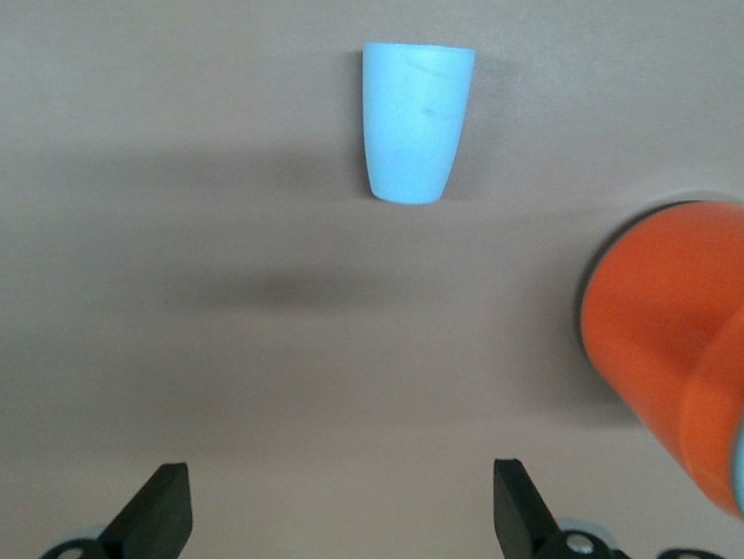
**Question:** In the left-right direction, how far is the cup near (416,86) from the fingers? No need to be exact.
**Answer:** 4 cm right

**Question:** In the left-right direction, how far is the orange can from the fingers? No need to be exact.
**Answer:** 20 cm right

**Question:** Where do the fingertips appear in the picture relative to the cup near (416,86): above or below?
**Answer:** below

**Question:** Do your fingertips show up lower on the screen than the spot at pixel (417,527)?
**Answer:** no

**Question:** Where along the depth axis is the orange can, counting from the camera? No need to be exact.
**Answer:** 31 cm

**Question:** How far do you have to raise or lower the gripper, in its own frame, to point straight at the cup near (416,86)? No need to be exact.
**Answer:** 16 cm up

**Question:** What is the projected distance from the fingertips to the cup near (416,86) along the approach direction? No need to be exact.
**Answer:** 18 cm

